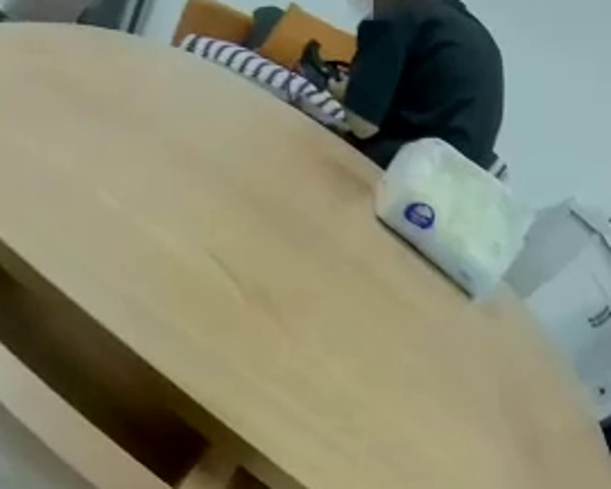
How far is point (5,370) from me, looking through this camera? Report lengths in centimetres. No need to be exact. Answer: ~8 centimetres.
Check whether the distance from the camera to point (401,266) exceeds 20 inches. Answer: No.
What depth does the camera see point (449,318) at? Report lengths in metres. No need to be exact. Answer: ~0.26 metres.
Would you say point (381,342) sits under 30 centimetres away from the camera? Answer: Yes.
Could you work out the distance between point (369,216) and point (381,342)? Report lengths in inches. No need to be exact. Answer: ~6 inches.
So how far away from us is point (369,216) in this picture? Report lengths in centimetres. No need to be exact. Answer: ~32 centimetres.
